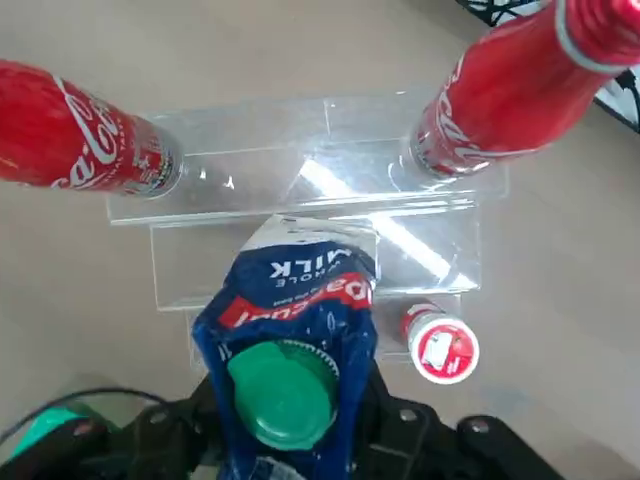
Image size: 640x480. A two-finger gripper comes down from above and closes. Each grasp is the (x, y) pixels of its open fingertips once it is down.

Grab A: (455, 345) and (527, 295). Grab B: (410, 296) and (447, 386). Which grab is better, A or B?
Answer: B

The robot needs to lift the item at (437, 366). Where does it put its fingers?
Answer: [[401, 363], [472, 314]]

